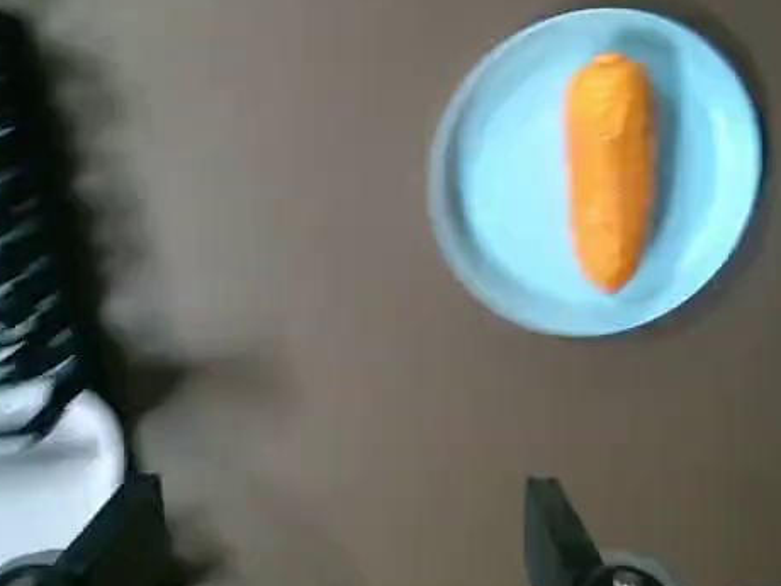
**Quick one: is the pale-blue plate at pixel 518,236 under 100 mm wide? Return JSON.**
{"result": false}

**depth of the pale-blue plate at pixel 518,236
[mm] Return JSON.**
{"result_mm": 394}

